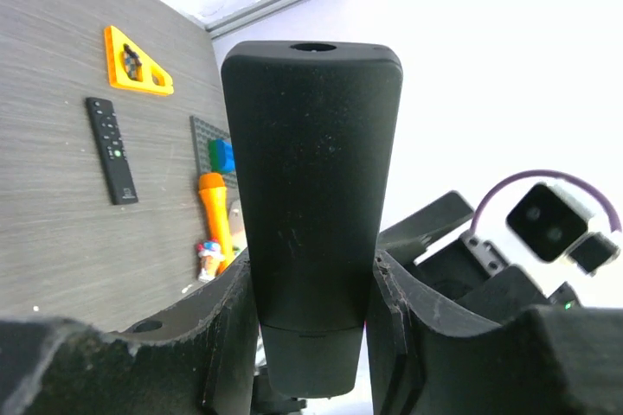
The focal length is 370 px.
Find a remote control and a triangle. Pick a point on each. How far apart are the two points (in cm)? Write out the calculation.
Remote control: pixel (99, 107), depth ≈ 51.3 cm
Triangle: pixel (138, 73), depth ≈ 59.7 cm
Offset in the image plane ≈ 7.8 cm
Depth offset = 59.7 − 51.3 = 8.4 cm
Distance = √(offset in the image plane² + depth offset²) = √(7.8² + 8.4²) = 11.5 cm
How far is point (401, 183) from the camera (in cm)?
82.4
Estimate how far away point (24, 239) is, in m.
0.391
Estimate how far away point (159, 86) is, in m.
0.638
